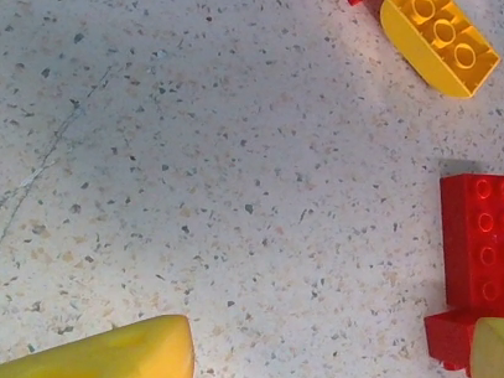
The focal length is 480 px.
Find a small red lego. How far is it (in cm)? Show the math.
Pixel: (479, 221)
Edge pixels: (477, 175), (484, 305)
Size in the image = √((484 − 477)² + (305 − 175)²) = 130 px
Actual size ≈ 6.1 cm
Distance = focal length × actual size ÷ size in the image = 480 × 6.1 ÷ 130 = 22.5 cm
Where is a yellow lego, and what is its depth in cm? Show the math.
Pixel: (425, 24)
Edge pixels: (409, 61), (465, 14)
Size in the image = √((465 − 409)² + (61 − 14)²) = 73 px
Actual size ≈ 3.8 cm
Distance = focal length × actual size ÷ size in the image = 480 × 3.8 ÷ 73 = 25.0 cm
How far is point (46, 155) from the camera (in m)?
0.18
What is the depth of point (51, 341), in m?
0.17
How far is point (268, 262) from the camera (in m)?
0.21
